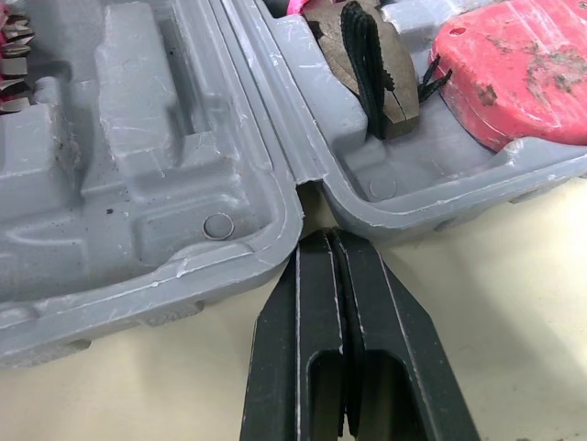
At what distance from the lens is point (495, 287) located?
4.00 inches

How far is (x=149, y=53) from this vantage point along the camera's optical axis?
107 mm

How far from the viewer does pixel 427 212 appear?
0.268 ft

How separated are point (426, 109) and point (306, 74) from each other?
4.0 centimetres

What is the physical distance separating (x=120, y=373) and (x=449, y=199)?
0.282 ft

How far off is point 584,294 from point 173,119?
0.13 metres

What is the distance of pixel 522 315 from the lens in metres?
0.10

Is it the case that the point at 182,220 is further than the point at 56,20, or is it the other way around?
the point at 56,20

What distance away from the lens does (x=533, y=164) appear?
87 millimetres

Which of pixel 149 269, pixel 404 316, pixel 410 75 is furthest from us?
pixel 410 75

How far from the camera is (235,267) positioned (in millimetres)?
74

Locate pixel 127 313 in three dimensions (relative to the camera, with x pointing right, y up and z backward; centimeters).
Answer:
(-3.1, -1.8, -6.7)

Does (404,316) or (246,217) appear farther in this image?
(246,217)

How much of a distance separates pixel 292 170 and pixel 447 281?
5.4 centimetres

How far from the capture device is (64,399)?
0.264 feet

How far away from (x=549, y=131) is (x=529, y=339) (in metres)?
0.06

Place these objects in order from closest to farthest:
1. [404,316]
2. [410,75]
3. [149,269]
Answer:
[404,316] < [149,269] < [410,75]

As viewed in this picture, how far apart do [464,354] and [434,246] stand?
0.03 m

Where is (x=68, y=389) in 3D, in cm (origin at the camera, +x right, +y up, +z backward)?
(-5.1, -3.9, -8.1)

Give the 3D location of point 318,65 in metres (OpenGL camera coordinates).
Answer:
(0.008, 0.047, -0.109)

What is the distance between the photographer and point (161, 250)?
0.09 meters

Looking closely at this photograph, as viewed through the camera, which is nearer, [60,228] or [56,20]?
[60,228]

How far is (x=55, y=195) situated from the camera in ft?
0.29
